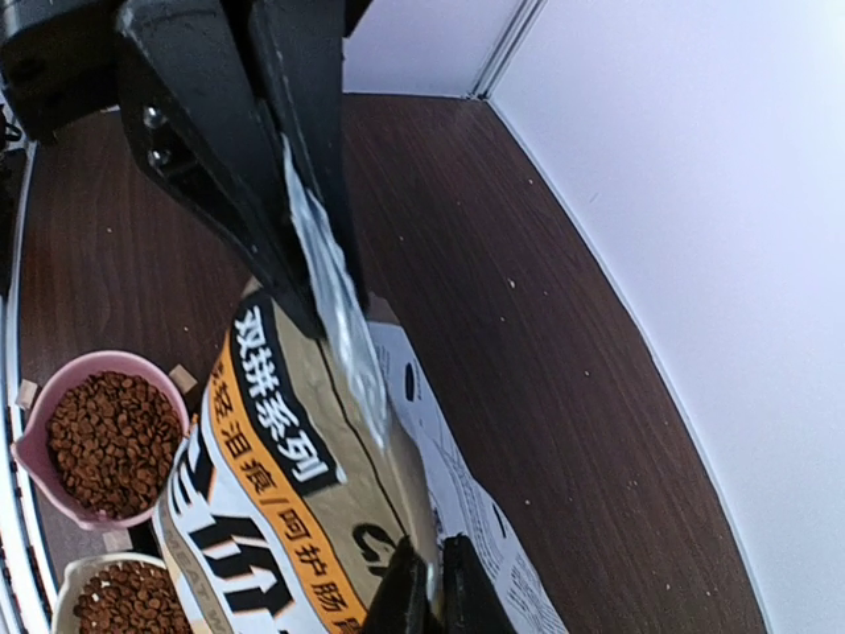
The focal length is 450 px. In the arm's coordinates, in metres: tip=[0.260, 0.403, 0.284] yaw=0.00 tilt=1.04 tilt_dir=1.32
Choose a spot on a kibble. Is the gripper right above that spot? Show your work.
Kibble: pixel (115, 429)
Going straight down, the gripper lands at: (436, 553)
Error right in the image ~ -0.148 m
Error up in the image ~ 0.066 m
Image right, in the arm's axes = (cos(yaw), sin(yaw)) = (cos(0.00), sin(0.00)) = (1.000, 0.000)
Image up, in the arm's axes = (-sin(yaw), cos(yaw)) = (0.000, 1.000)
Move = error right * image right + error up * image up = -0.148 * (1.000, 0.000) + 0.066 * (0.000, 1.000) = (-0.148, 0.066) m
Target = tip + move = (0.260, 0.403) + (-0.148, 0.066) = (0.112, 0.469) m
Length of the move = sqrt((-0.148)**2 + 0.066**2) = 0.162 m
Lined up (within 0.02 m)? 0.162 >= 0.02, so no
